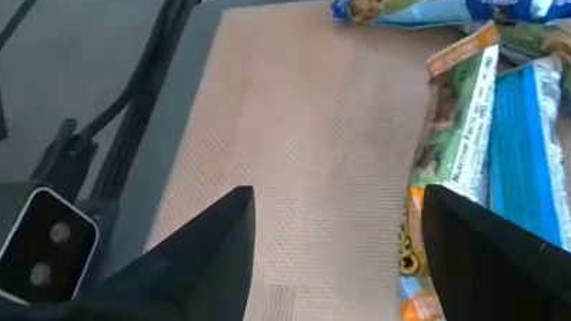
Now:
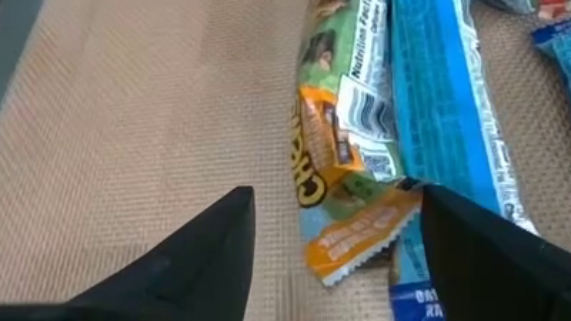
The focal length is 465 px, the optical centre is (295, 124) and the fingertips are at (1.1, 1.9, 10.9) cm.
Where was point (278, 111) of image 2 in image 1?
[392, 195]
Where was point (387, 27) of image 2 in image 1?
[488, 140]
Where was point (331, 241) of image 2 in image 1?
[421, 304]
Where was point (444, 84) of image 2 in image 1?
[531, 192]
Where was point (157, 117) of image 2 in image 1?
[297, 192]
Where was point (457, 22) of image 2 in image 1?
[544, 141]
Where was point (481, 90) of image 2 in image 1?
[562, 200]
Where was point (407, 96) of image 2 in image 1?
[502, 199]
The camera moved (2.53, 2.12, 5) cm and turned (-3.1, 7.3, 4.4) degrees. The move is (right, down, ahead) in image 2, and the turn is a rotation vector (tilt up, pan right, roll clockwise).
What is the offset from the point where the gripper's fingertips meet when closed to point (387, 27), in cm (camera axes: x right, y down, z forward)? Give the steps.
Same point in image 1: (488, 140)
Lens distortion: small
With the camera's turn undone = (488, 140) rotated by (3.1, -7.3, -4.4) degrees = (421, 103)
Shift in y = 103 − 27 = 76 px
Pixels from centre = 103 − 124 = -21 px
Depth = (focal length × move down − pixels from centre × move ahead) ÷ shift = (465 × 2.12 − (-21) × 5) ÷ 76 = (985.8 − (-105)) ÷ 76 = 1090.8 ÷ 76 = 14.4 cm
Right of the camera = (x − centre x) × depth ÷ focal length = (387 − 295) × 14.4 ÷ 465 = 2.8 cm
Down from the camera = (y − centre y) × depth ÷ focal length = (27 − 124) × 14.4 ÷ 465 = -3.0 cm
Offset = (right, down, depth) − fingertips = (2.8, -3.0, 14.4) − (1.1, 1.9, 10.9) = (1.7, -4.9, 3.5) cm
Between the fingers? no
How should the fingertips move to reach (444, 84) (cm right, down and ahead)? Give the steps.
Same point in image 1: (531, 192)
Lens distortion: small
With the camera's turn undone = (531, 192) rotated by (3.1, -7.3, -4.4) degrees = (463, 149)
Shift in y = 149 − 84 = 65 px
Pixels from centre = 149 − 124 = 25 px
Depth = (focal length × move down − pixels from centre × move ahead) ÷ shift = (465 × 2.12 − 25 × 5) ÷ 65 = (985.8 − 125) ÷ 65 = 860.8 ÷ 65 = 13.2 cm
Right of the camera = (x − centre x) × depth ÷ focal length = (444 − 295) × 13.2 ÷ 465 = 4.2 cm
Down from the camera = (y − centre y) × depth ÷ focal length = (84 − 124) × 13.2 ÷ 465 = -1.1 cm
Offset = (right, down, depth) − fingertips = (4.2, -1.1, 13.2) − (1.1, 1.9, 10.9) = (3.1, -3.0, 2.3) cm
Between the fingers? no
